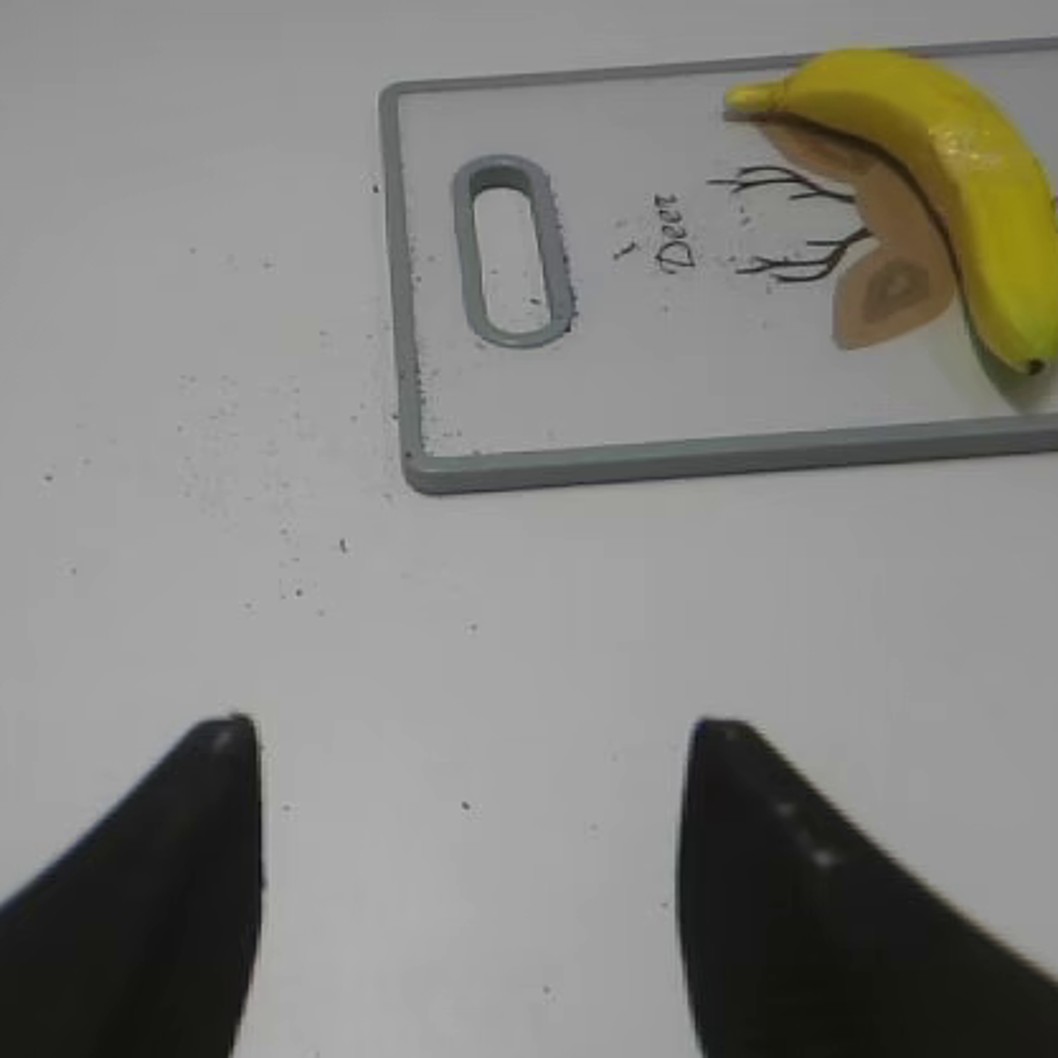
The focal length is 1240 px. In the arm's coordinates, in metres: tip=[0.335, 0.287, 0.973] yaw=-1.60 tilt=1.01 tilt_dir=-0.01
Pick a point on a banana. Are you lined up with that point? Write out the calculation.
Banana: pixel (967, 161)
Where the gripper would land if it went straight down: below the picture
Error right in the picture ≈ 0.175 m
Error up in the picture ≈ 0.318 m
Picture right, in the arm's axes = (cos(yaw), sin(yaw)) = (cos(-1.60), sin(-1.60)) = (-0.029, -1.000)
Picture up, in the arm's axes = (-sin(yaw), cos(yaw)) = (1.000, -0.029)
Move = error right × picture right + error up × picture up = 0.175 × (-0.029, -1.000) + 0.318 × (1.000, -0.029) = (0.313, -0.184) m
Goal = tip + move = (0.335, 0.287) + (0.313, -0.184) = (0.648, 0.103) m
Length of the move = √(0.313² + (-0.184)²) = 0.363 m
Lined up (within 0.02 m)? 0.363 ≥ 0.02, so no
